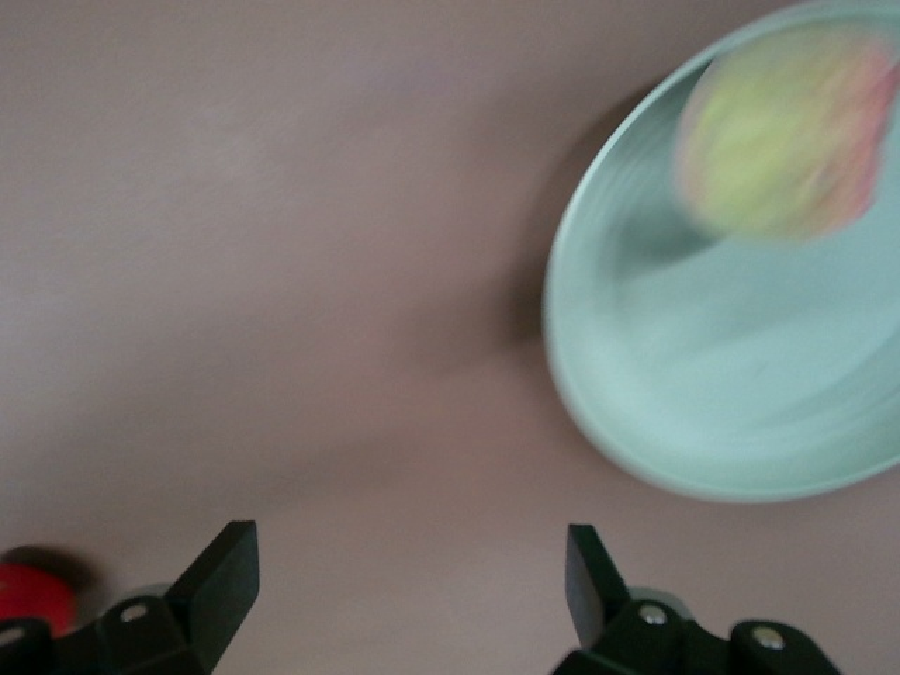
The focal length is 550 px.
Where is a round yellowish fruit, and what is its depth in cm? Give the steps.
Location: (781, 134)
Opposite edges: (787, 28), (787, 238)
Size in the image = 238 − 28 = 210 px
Physical size ≈ 6.9 cm
Depth = focal length × physical size ÷ size in the image = 550 × 6.9 ÷ 210 = 18.1 cm
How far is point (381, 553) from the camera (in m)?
0.340
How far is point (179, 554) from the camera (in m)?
0.348
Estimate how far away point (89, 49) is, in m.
0.240
